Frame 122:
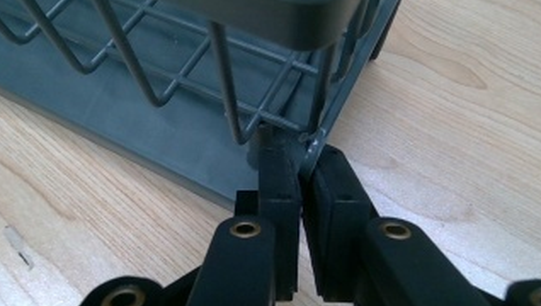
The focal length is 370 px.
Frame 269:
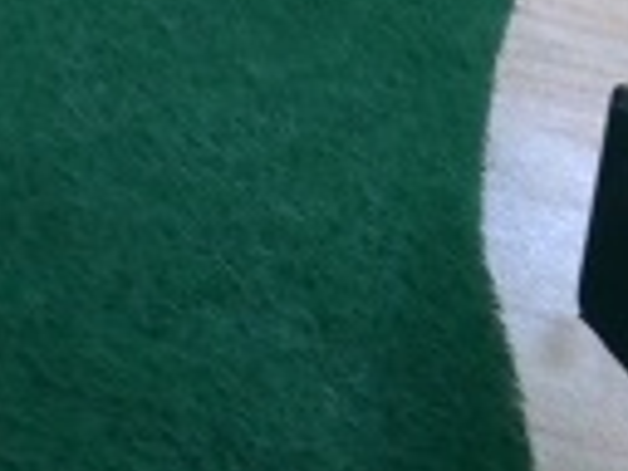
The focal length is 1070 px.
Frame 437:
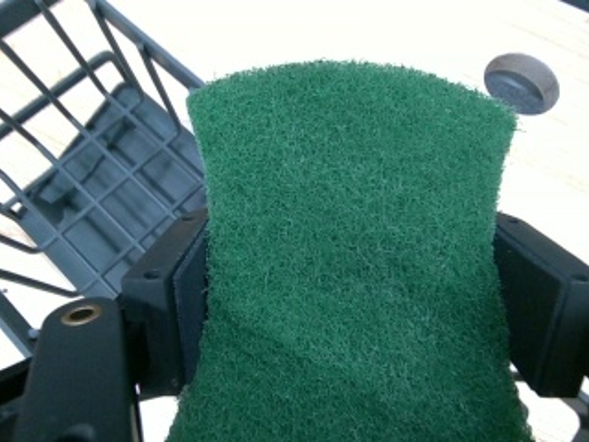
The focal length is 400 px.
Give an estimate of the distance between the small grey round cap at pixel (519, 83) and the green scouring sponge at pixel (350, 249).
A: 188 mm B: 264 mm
B
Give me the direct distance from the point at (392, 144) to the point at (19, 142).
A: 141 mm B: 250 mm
B
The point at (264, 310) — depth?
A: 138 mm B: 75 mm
B
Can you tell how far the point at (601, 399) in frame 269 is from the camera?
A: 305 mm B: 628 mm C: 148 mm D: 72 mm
C
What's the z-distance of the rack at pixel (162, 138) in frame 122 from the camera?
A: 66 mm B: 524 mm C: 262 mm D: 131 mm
D
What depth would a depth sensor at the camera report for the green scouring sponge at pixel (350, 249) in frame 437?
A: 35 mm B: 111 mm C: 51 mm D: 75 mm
D
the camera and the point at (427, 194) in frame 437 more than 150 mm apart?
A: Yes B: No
B
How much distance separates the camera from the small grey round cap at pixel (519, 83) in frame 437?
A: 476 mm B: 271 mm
B
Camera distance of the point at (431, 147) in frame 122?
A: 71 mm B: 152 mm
B
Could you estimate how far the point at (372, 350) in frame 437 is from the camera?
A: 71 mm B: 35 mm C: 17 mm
A
